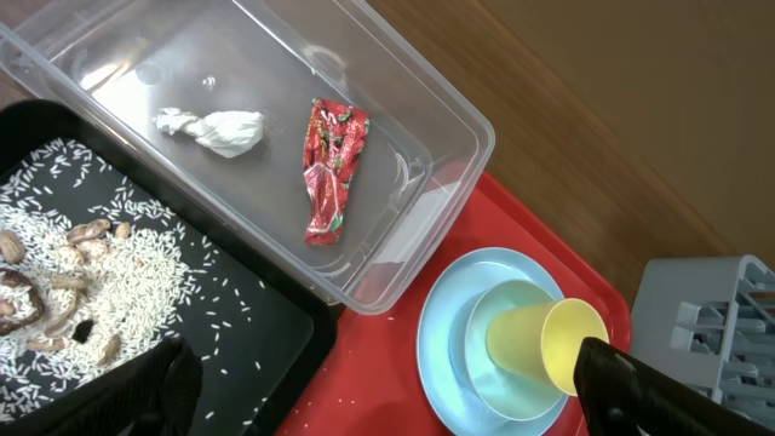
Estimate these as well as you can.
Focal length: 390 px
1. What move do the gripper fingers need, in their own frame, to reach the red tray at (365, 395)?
Your fingertips get to the red tray at (365, 395) if you move the hand 1.9 centimeters to the left, 21.0 centimeters down and 16.3 centimeters forward.
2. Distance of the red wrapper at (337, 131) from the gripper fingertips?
Measured at the fingertips, my distance to the red wrapper is 29.3 centimeters.
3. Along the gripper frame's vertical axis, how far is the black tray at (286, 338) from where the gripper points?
The gripper's vertical error to the black tray at (286, 338), expressed in its own frame, is 15.6 centimeters down.
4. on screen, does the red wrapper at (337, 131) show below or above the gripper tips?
The red wrapper at (337, 131) appears above the gripper tips in the photo.
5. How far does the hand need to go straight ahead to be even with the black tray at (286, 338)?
The along-axis distance from the fingertips to the black tray at (286, 338) works out to 17.3 centimeters.
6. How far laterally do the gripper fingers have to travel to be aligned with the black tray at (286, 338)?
The horizontal offset in the image from the tool tip to the black tray at (286, 338) is 8.2 centimeters to the left.
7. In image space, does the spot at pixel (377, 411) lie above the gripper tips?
No.
